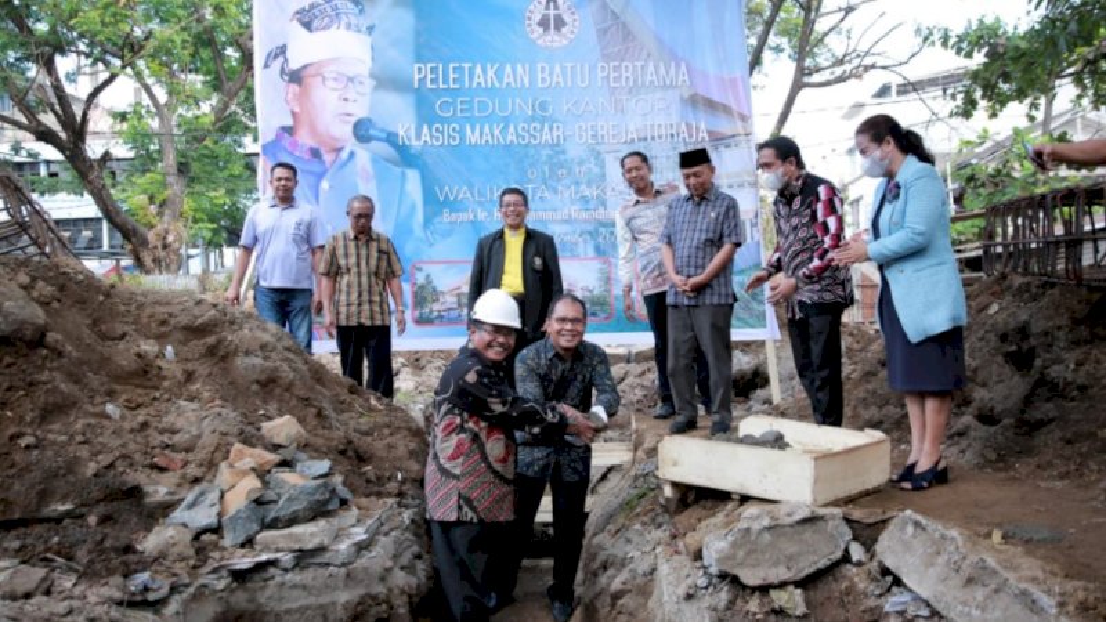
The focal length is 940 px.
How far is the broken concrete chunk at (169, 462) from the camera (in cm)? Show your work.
Opposite edges: (153, 457), (186, 464)
Real size ≈ 17.3 cm
Size in pixels = sqrt((186 - 153)^2 + (464 - 457)^2) = 34 px
Depth = focal length * real size / size in pixels = 940 * 17.3 / 34 = 478.3 cm
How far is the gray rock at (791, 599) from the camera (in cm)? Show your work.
Opposite edges: (770, 601), (806, 601)
Real size ≈ 14.9 cm
Size in pixels = 806 - 770 = 36 px
Depth = focal length * real size / size in pixels = 940 * 14.9 / 36 = 389.1 cm
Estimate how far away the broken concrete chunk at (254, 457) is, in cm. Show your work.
Opposite edges: (230, 449), (280, 462)
Real size ≈ 26.8 cm
Size in pixels = sqrt((280 - 230)^2 + (462 - 449)^2) = 52 px
Depth = focal length * real size / size in pixels = 940 * 26.8 / 52 = 484.5 cm
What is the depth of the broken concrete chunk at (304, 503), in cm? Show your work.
Opposite edges: (263, 518), (336, 492)
Real size ≈ 38.2 cm
Size in pixels = sqrt((336 - 263)^2 + (518 - 492)^2) = 77 px
Depth = focal length * real size / size in pixels = 940 * 38.2 / 77 = 466.3 cm
